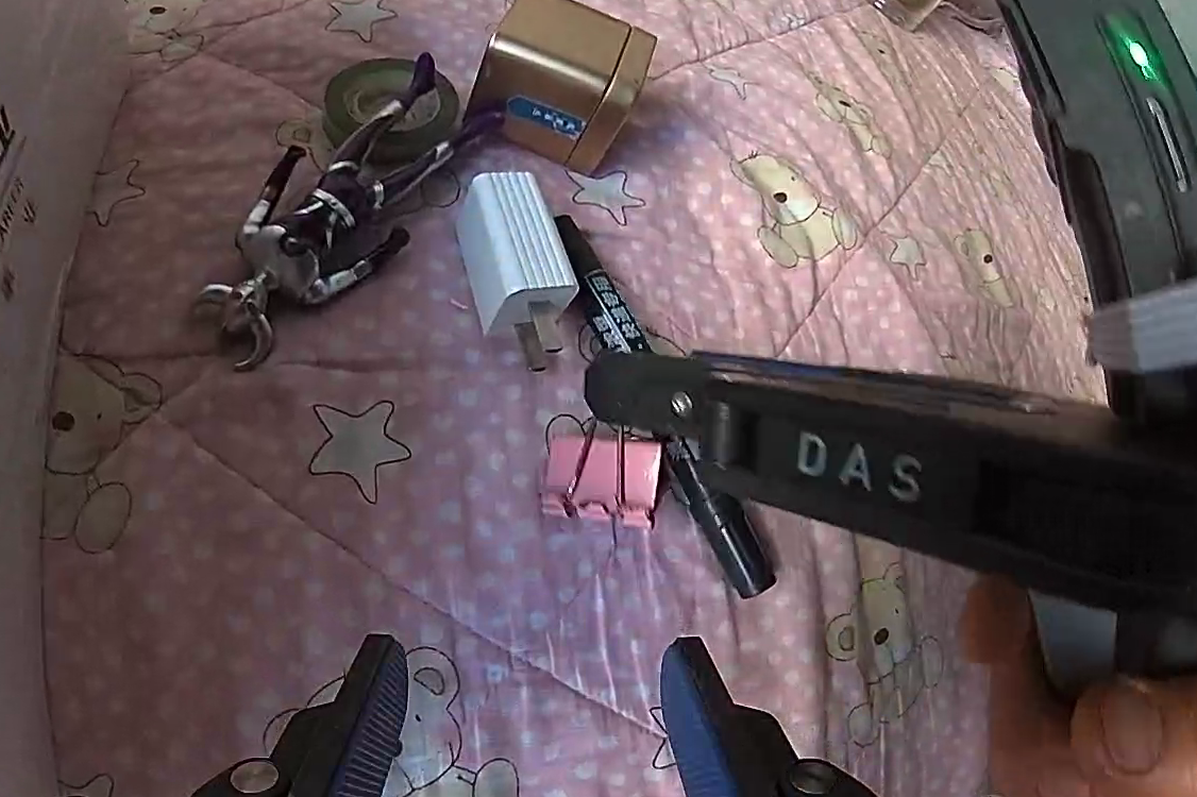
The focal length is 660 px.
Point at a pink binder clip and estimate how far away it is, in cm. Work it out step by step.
Location: (588, 484)
Edge pixels: (546, 463), (658, 479)
Apparent size = √((658 − 546)² + (479 − 463)²) = 113 px
Real size ≈ 3.3 cm
Distance = focal length × real size ÷ apparent size = 660 × 3.3 ÷ 113 = 19.3 cm
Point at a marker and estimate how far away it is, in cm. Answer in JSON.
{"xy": [736, 546], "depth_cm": 18.8}
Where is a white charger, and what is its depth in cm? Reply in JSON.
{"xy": [523, 282], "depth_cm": 16.9}
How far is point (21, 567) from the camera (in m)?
0.122
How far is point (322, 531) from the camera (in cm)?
16.4
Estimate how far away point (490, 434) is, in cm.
18.4
